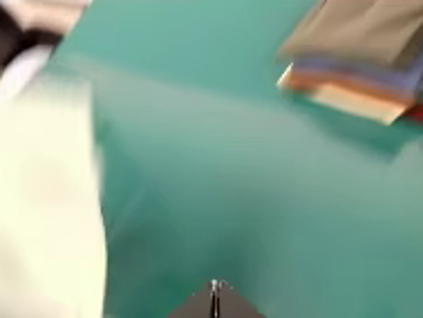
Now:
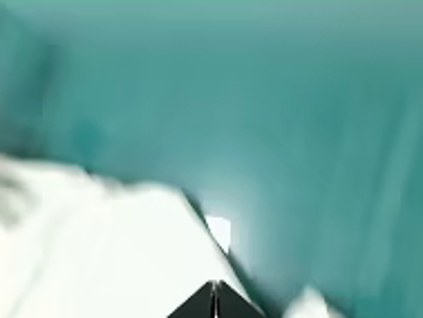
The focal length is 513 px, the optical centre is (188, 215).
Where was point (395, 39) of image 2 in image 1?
out of view
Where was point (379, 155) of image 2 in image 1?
out of view
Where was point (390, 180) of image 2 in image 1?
out of view
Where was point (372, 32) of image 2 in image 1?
out of view
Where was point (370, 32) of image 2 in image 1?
out of view
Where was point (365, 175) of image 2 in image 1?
out of view
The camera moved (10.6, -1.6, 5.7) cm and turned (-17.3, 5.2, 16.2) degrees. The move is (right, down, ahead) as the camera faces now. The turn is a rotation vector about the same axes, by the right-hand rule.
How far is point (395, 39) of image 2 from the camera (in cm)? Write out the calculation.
Match in image 1: out of view, so can't triangulate
Estimated depth ~ 48.4 cm
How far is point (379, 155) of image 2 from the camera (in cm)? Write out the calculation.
Match in image 1: out of view, so can't triangulate
Estimated depth ~ 47.1 cm
